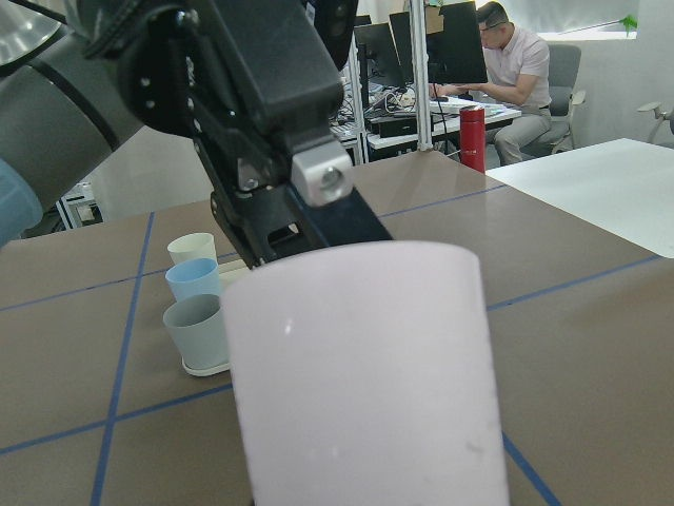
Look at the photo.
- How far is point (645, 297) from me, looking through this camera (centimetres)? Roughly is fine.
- 64 centimetres.
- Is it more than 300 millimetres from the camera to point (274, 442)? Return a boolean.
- False
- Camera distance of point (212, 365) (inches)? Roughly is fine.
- 25 inches.
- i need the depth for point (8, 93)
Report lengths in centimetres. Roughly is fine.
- 27 centimetres.
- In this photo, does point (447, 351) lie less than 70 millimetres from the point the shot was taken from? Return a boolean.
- False
